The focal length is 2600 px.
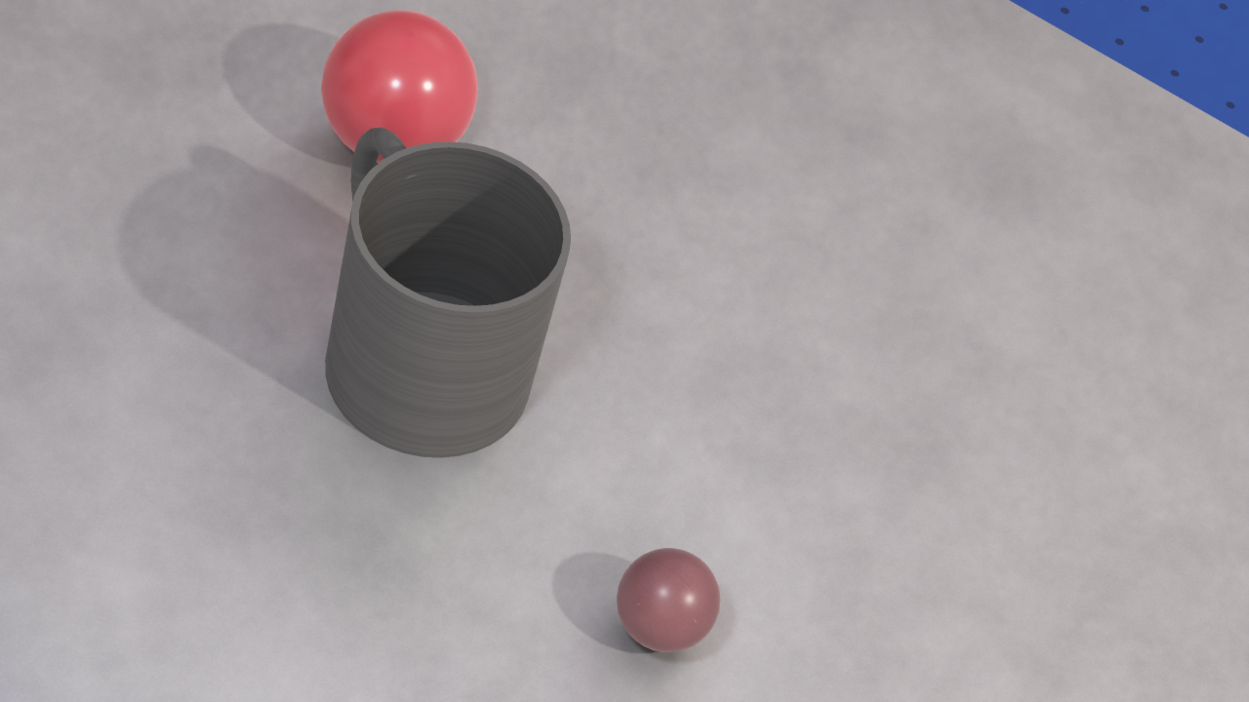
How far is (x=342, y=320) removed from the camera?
39.92 inches

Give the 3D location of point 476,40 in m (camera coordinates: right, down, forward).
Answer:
(-0.067, -0.142, 1.187)

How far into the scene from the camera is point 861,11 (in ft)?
4.099

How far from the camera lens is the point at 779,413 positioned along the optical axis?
108.9cm

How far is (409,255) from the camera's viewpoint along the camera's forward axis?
1.065m

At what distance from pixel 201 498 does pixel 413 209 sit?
0.143 m

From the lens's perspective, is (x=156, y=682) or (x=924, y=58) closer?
(x=156, y=682)

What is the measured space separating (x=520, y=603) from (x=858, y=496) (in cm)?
15.5

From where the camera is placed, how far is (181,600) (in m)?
0.979

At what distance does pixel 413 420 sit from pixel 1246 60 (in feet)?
5.065

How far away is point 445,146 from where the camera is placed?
101.6cm

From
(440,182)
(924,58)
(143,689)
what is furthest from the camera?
(924,58)

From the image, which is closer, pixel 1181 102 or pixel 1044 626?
pixel 1044 626

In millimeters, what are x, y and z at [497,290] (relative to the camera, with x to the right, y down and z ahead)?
(-52, -25, 1073)

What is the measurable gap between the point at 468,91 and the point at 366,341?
149mm

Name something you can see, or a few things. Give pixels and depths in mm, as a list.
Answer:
- ball (668,600): 978 mm

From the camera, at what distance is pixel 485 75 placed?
117.5 cm

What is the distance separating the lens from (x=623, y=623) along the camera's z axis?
994mm
